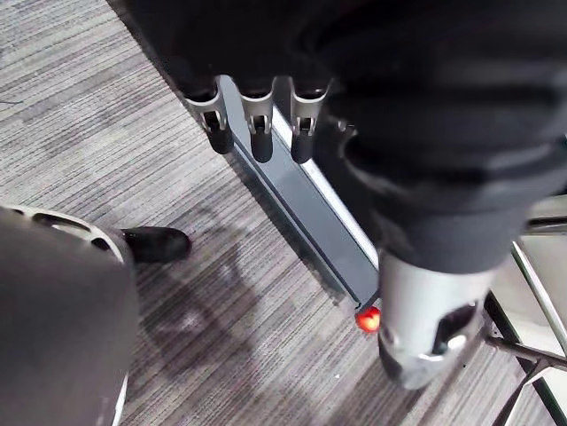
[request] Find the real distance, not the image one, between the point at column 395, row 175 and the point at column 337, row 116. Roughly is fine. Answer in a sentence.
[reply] Taking depth into account, the point at column 395, row 175 and the point at column 337, row 116 are 22 millimetres apart.
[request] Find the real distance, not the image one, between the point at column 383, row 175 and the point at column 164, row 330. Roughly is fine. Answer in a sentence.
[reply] Taking depth into account, the point at column 383, row 175 and the point at column 164, row 330 are 559 millimetres apart.
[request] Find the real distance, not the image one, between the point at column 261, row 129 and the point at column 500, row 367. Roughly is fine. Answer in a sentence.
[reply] Taking depth into account, the point at column 261, row 129 and the point at column 500, row 367 are 966 millimetres apart.
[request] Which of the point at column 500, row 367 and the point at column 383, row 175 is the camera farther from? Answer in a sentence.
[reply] In terms of distance to the camera, between the point at column 500, row 367 and the point at column 383, row 175 the larger belongs to the point at column 500, row 367.
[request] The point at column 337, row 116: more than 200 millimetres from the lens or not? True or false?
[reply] false
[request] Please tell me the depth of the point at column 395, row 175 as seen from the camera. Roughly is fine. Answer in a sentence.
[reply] The estimated depth of the point at column 395, row 175 from the camera is 65 millimetres.
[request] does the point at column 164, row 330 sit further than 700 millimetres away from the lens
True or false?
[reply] false
